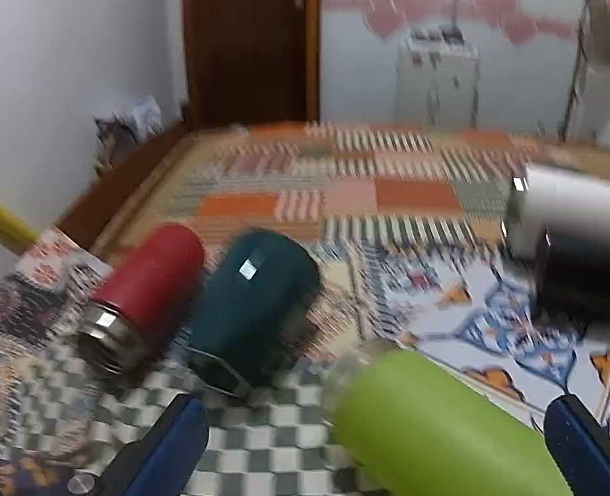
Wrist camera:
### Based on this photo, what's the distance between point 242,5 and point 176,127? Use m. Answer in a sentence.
The actual distance between point 242,5 and point 176,127 is close to 1.62 meters.

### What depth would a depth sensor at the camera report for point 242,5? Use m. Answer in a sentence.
The distance from the camera to point 242,5 comes out to 2.33 meters.

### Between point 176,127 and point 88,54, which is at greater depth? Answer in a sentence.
Measured from the camera, the farther of point 176,127 and point 88,54 is point 88,54.

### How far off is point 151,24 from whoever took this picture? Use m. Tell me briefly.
Measured from the camera, point 151,24 is 2.16 meters away.

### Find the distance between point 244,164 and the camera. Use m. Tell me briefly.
Point 244,164 sits 1.08 meters from the camera.

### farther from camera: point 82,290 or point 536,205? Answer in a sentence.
Between point 82,290 and point 536,205, the object deeper in the scene is point 82,290.

